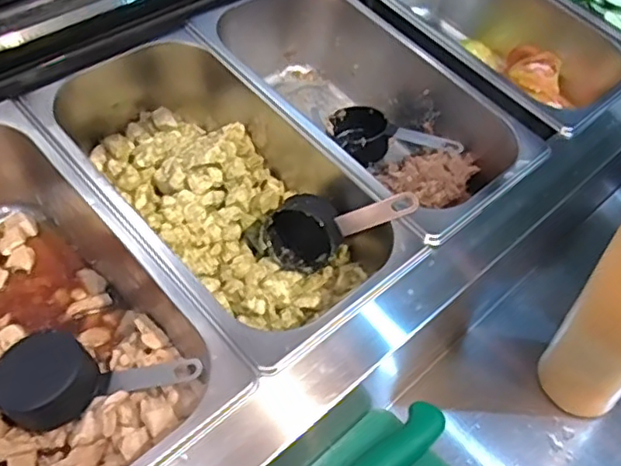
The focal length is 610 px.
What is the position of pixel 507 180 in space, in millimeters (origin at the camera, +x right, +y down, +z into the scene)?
(168, -45, 511)

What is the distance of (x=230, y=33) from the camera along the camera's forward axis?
68.1cm

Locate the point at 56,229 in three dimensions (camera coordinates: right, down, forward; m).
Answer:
(-0.220, -0.003, 0.550)

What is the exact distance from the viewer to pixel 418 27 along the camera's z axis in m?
0.63

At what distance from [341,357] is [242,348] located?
66mm

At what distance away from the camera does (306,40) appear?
2.212 ft

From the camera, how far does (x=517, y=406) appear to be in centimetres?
50.3

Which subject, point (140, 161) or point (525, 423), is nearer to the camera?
point (525, 423)

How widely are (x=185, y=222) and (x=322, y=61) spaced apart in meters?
0.27

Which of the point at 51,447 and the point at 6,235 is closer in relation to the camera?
the point at 51,447

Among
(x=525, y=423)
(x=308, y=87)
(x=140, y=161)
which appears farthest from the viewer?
(x=308, y=87)

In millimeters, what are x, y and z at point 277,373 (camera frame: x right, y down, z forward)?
(-21, 91, 397)

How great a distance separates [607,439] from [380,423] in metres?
0.19

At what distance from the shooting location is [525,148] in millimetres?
537

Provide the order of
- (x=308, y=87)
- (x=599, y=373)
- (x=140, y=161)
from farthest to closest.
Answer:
(x=308, y=87)
(x=140, y=161)
(x=599, y=373)

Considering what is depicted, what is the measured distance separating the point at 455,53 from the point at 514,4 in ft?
0.58

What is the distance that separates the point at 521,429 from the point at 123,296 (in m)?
0.34

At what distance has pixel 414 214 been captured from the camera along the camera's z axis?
0.47 metres

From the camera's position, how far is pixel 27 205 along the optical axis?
0.55 m

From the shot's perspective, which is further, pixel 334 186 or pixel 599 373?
pixel 334 186

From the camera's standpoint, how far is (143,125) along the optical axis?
60.2cm

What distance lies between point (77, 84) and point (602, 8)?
25.39 inches

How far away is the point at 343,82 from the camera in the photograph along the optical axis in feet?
2.25
